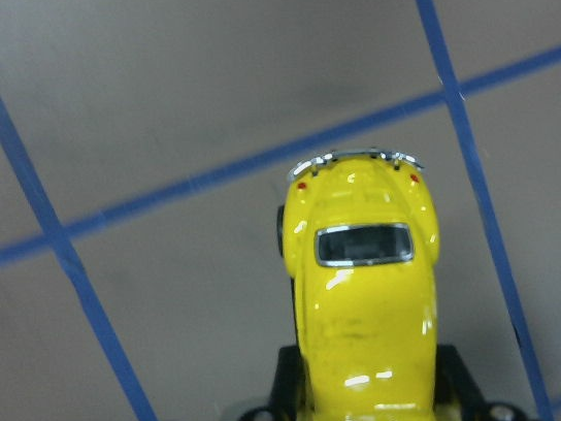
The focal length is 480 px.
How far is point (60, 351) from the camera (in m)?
0.275
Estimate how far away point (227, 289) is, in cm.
28.6
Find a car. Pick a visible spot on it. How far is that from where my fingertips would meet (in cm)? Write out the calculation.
Where the fingertips would meet: at (367, 373), depth ≈ 16.0 cm
Car: at (358, 233), depth ≈ 14.5 cm
Ahead = object depth - fingertip depth = 14.5 - 16.0 = -1.5 cm
Right of the fingertips ≈ -0.4 cm
Down from the fingertips ≈ -4.8 cm
Total distance = sqrt(ahead^2 + right^2 + down^2) = sqrt((-1.5)^2 + (-0.4)^2 + (-4.8)^2) = 5.0 cm
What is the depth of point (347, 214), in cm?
14.7
